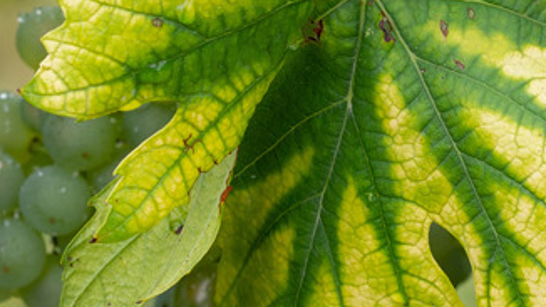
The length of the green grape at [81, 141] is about 15 millimetres.
